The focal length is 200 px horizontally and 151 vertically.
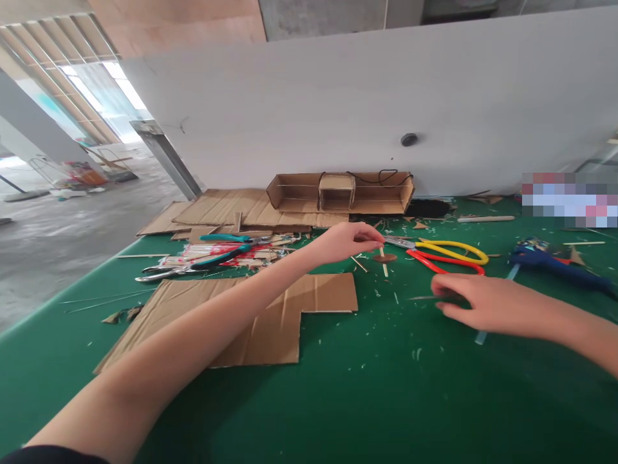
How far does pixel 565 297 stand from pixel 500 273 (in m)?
0.085

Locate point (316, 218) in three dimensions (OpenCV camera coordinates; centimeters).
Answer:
(1.8, -4.2, 45.8)

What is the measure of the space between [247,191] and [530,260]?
2.128 ft

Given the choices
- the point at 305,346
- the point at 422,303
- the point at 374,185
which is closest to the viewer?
the point at 305,346

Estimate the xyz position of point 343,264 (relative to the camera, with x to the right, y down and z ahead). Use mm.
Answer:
(65, 80, 371)

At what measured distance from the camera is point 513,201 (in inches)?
19.12

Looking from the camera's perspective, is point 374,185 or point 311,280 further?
point 374,185

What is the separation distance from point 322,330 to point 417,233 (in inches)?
12.37

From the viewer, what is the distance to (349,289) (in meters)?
0.312

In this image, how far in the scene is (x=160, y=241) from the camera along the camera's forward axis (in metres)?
0.506

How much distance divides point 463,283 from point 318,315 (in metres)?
0.197

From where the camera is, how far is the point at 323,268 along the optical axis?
1.225 feet

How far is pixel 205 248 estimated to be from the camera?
455 millimetres

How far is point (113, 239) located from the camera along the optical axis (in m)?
2.055

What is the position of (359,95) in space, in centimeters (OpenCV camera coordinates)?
(14.1, -49.3, 54.5)

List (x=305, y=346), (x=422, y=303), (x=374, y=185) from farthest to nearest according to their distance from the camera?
(x=374, y=185)
(x=422, y=303)
(x=305, y=346)

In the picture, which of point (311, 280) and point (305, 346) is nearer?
point (305, 346)

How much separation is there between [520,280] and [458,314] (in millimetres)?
166

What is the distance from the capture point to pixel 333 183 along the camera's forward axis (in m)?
0.427

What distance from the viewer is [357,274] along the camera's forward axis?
0.343 m

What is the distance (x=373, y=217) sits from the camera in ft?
1.600

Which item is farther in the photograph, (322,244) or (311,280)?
(311,280)

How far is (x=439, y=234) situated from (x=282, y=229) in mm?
344
